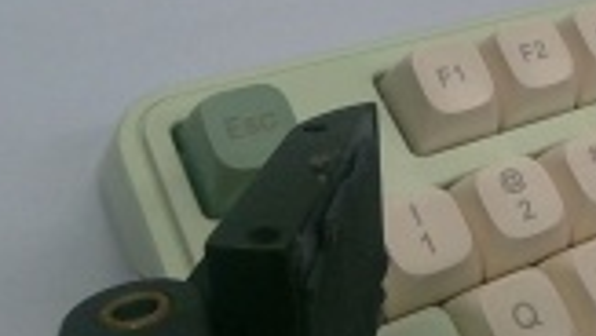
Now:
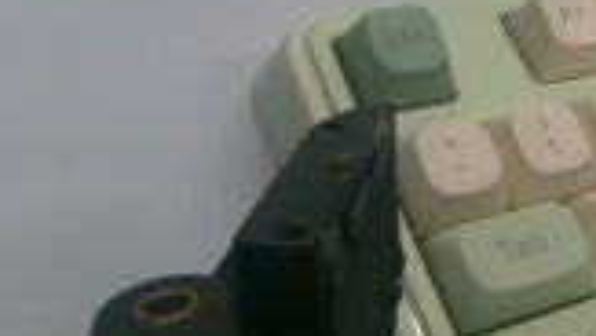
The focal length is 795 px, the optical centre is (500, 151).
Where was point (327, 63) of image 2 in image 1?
[164, 157]
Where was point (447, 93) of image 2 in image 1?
hidden
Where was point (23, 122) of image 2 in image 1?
out of view
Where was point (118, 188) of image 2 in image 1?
out of view
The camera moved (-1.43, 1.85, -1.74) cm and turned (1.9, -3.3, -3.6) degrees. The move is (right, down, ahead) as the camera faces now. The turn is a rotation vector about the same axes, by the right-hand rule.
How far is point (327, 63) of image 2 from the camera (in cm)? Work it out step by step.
Match in image 1: (164, 157)
Lens distortion: small
With the camera's turn undone = (164, 157) rotated by (-1.9, 3.3, 3.6) degrees = (216, 164)
Parallax in x = 216 - 327 = -111 px
Pixels from centre = 216 - 500 = -284 px
Depth = (focal length · move right - pixels from centre · move ahead) / parallax = (795 · (-1.43) - (-284) · (-1.74)) / (-111) = (-1136.85 - 494.16) / (-111) = -1631.01 / (-111) = 14.7 cm
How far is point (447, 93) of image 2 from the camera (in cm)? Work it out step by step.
Match in image 1: hidden, so can't triangulate
Depth ≈ 14.8 cm
